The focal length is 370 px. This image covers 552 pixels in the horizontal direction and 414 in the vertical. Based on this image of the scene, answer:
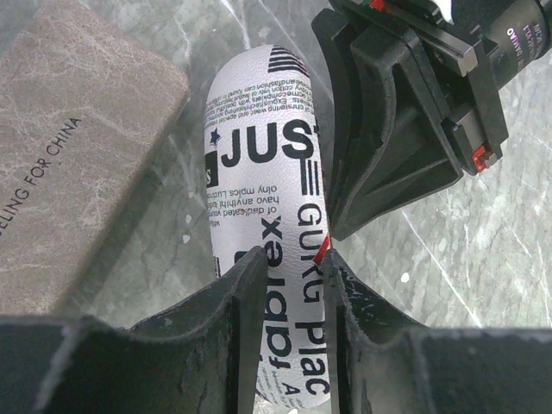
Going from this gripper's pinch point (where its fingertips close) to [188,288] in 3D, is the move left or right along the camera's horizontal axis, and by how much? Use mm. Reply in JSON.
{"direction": "left", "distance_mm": 55}

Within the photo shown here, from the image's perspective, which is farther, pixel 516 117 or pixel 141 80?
pixel 516 117

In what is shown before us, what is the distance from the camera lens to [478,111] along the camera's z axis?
147 millimetres

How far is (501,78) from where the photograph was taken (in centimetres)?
14.9

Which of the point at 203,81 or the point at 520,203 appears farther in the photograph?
the point at 520,203

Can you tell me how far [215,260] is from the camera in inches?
6.85

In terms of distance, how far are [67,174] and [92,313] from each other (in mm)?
73

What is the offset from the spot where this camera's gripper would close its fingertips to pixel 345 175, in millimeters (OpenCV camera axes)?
(29, -35, 47)

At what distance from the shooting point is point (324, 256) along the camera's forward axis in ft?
0.436

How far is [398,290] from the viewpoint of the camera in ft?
0.805

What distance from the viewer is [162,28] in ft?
0.693

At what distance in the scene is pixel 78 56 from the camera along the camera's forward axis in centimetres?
16.6

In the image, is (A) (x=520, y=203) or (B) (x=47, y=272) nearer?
(B) (x=47, y=272)

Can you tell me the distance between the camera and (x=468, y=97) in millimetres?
149

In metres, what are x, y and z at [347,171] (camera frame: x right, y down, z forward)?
(0.038, -0.019, 0.194)

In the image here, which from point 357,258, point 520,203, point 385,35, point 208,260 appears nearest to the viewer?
point 385,35

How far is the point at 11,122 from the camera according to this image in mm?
157

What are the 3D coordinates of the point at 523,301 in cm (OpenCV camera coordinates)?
(20.0, 7.6, 28.0)

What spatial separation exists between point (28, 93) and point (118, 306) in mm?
105

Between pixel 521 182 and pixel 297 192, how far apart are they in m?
0.239

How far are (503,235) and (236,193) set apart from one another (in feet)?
0.755

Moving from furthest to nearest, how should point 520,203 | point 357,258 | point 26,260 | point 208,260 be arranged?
1. point 520,203
2. point 357,258
3. point 208,260
4. point 26,260

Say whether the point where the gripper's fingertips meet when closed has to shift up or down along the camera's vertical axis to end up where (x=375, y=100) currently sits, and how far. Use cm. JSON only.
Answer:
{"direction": "up", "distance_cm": 6.1}

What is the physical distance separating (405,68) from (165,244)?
0.146 m

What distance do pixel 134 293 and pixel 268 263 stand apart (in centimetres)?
8.7

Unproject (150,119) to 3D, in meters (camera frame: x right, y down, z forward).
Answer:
(-0.056, -0.039, 0.173)

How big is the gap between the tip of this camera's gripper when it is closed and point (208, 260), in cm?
7.7
